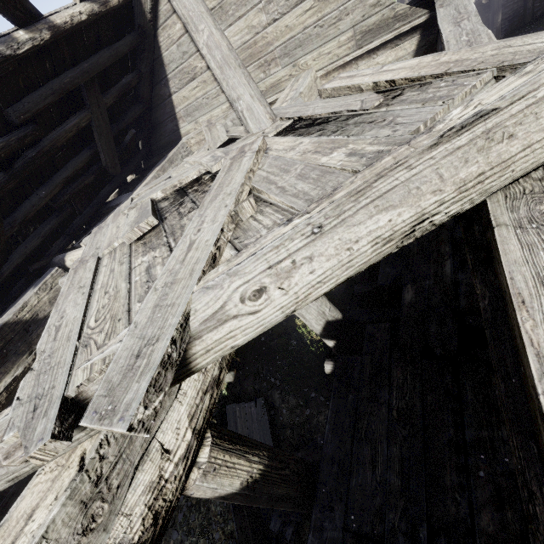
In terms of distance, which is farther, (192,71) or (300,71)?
(192,71)

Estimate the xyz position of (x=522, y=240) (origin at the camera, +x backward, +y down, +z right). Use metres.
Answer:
(-1.13, -0.13, 1.04)

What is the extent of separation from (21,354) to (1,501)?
4.44m

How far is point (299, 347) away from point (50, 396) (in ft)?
19.2

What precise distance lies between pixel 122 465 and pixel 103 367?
2.62ft

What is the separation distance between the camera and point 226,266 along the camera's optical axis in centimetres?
142

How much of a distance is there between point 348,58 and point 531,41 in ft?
14.1

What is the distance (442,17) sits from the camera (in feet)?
12.2

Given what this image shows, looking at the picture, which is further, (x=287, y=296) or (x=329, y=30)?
(x=329, y=30)

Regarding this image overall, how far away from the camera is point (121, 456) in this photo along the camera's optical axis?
1.74m

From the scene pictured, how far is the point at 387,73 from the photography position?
256 centimetres

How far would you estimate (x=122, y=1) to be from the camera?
16.2ft

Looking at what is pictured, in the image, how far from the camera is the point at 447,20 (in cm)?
355

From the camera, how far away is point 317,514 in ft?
10.8

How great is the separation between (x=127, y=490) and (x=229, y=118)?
20.7 feet

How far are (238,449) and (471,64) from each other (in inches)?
141

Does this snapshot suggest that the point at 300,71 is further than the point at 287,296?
Yes

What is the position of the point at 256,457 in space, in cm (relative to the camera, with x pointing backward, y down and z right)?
(-270, 184, -16)

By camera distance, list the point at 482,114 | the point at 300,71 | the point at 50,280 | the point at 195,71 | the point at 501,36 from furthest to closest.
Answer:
the point at 501,36, the point at 195,71, the point at 300,71, the point at 50,280, the point at 482,114

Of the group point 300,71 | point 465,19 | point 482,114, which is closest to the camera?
point 482,114

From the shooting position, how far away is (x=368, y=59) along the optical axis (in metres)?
5.14

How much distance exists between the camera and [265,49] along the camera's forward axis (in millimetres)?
5473

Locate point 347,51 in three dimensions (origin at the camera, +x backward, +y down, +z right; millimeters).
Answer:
(-5082, -4121, 1405)
